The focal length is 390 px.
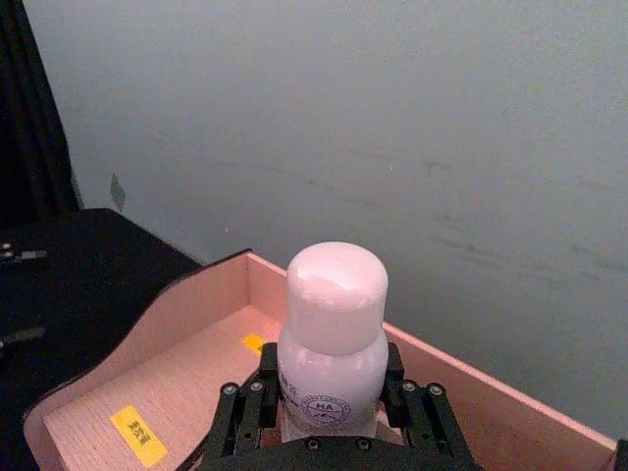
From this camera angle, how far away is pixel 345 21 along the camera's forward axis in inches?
11.78

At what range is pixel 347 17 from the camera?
0.297 m

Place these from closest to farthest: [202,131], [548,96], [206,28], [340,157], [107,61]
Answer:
[548,96] → [340,157] → [206,28] → [202,131] → [107,61]

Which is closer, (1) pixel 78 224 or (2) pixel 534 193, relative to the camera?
(2) pixel 534 193

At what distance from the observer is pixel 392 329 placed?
25.0cm

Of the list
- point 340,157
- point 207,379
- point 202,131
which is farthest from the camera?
point 202,131

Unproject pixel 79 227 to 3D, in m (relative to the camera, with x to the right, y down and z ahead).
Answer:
(-0.417, -0.016, 0.691)

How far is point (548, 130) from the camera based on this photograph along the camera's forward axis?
0.773ft

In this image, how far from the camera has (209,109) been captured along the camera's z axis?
0.454 meters

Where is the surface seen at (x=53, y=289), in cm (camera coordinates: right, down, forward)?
(-34.7, 7.3, 51.5)

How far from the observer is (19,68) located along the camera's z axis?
0.736 meters

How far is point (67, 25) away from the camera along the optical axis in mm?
631

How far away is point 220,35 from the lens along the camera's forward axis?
0.399m

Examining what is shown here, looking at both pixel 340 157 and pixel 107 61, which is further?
pixel 107 61

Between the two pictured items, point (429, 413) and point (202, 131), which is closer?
point (429, 413)

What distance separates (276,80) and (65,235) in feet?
1.673

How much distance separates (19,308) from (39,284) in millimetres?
57

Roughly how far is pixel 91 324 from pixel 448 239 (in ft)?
1.354

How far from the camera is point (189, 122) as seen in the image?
0.492m

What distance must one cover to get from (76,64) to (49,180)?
0.957ft

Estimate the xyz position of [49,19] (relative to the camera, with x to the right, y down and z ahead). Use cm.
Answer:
(-45.8, -38.0, 67.1)

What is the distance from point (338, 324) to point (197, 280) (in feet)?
0.694

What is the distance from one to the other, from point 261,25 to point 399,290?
0.279 m
